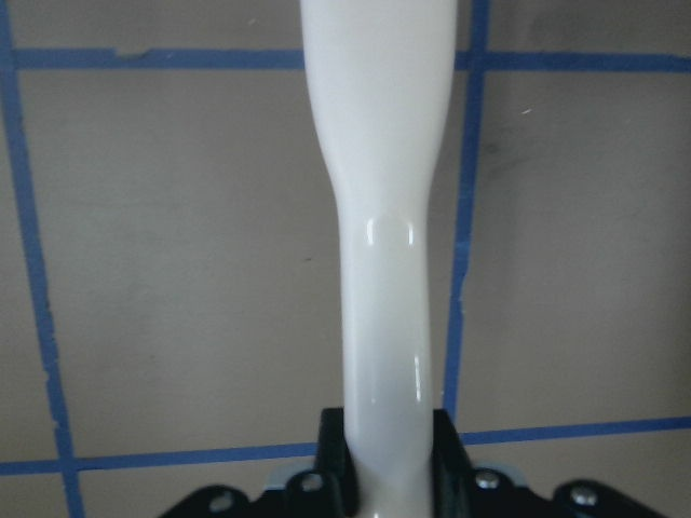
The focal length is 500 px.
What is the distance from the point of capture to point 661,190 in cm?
30.7

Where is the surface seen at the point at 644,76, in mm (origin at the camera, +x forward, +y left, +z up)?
(286, -168, 104)

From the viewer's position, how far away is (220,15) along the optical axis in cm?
25.5

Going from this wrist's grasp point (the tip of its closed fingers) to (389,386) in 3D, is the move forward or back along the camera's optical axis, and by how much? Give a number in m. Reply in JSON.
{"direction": "back", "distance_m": 0.033}

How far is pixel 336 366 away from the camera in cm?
31.7

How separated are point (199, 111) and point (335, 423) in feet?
0.63

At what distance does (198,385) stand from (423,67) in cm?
25.3

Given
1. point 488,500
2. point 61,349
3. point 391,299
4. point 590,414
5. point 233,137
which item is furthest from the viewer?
point 590,414

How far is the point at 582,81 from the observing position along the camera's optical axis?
283 mm

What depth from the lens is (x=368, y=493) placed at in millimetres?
127

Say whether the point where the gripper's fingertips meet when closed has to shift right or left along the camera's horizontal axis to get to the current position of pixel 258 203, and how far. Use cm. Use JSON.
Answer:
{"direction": "left", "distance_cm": 6.4}

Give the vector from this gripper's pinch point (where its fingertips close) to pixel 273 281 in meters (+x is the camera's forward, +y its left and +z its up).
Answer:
(0.138, 0.057, 0.045)

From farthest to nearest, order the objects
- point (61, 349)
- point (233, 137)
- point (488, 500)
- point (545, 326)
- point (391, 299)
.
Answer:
point (545, 326), point (61, 349), point (233, 137), point (391, 299), point (488, 500)

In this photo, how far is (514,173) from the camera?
0.965ft

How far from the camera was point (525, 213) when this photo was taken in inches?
11.88

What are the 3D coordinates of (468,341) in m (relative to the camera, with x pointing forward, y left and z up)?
(0.322, -0.075, -0.055)

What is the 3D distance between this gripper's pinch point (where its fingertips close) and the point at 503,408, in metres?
0.21

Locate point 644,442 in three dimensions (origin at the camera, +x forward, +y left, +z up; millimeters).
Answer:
(360, -212, -136)

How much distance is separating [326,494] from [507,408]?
0.26 m

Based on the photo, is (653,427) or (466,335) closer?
(466,335)

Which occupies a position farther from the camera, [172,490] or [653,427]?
[653,427]

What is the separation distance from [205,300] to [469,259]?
16.1 cm

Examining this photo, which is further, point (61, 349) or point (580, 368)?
point (580, 368)

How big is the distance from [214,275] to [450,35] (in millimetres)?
204

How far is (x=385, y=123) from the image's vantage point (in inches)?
4.88

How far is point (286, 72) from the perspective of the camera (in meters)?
0.27
